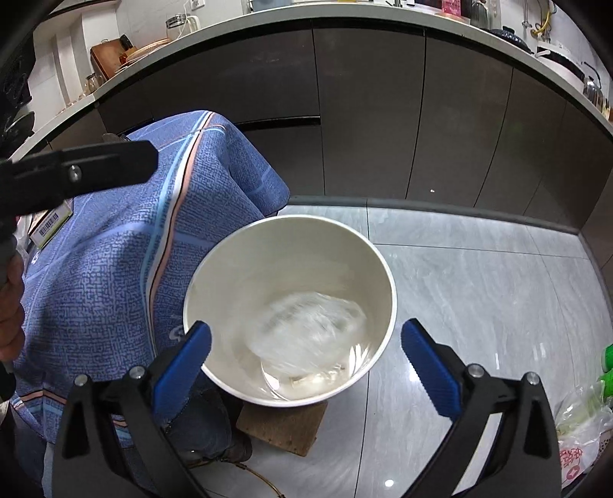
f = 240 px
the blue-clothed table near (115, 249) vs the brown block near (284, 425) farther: brown block
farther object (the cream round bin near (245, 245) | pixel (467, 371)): cream round bin near (245, 245)
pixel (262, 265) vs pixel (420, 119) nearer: pixel (262, 265)
